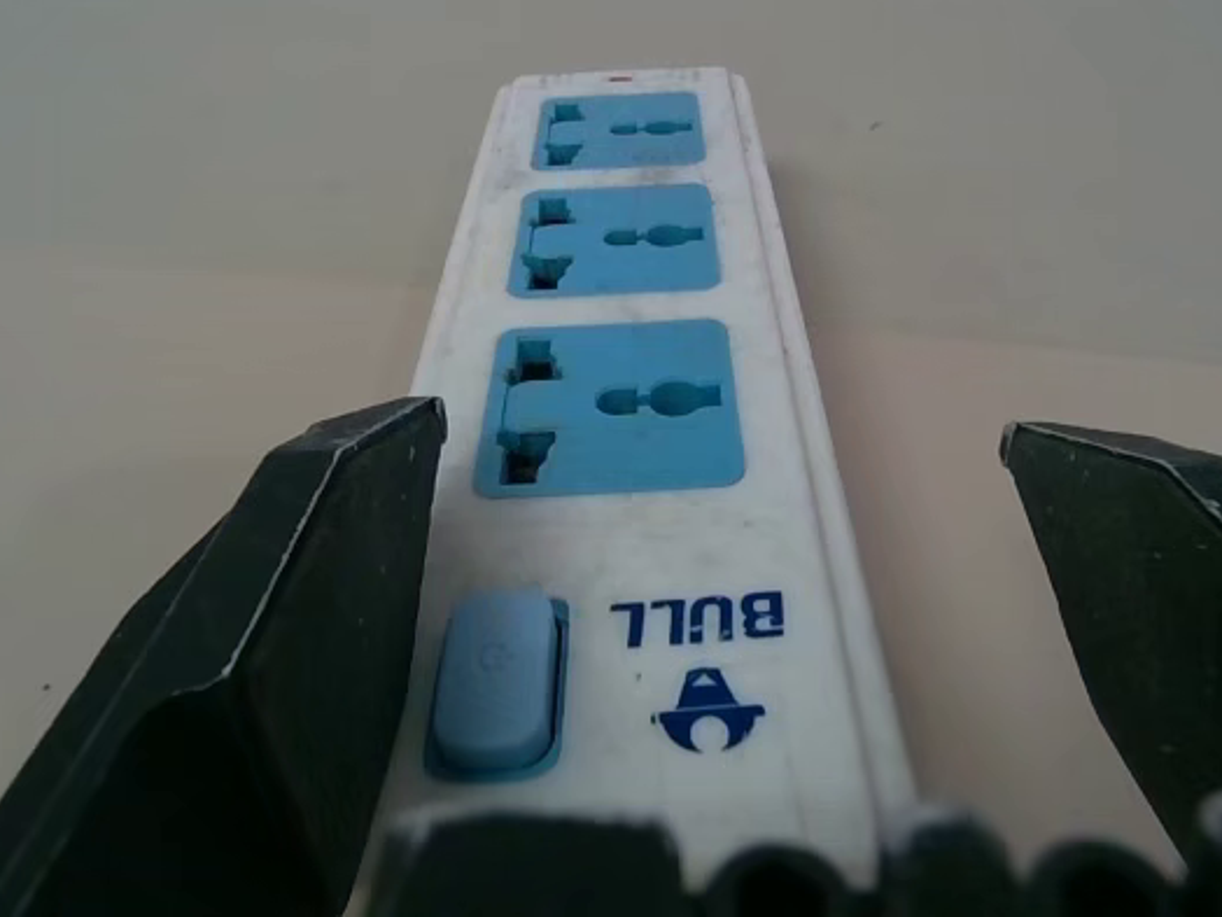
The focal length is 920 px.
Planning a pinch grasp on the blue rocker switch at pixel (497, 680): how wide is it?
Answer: Around 1.2 cm.
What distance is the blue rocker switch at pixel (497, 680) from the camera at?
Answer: Around 8.6 cm.
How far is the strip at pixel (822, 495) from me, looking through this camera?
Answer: Around 10.5 cm.
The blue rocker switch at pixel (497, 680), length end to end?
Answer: Around 1.8 cm.
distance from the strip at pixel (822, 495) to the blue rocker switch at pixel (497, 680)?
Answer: Around 4.1 cm.
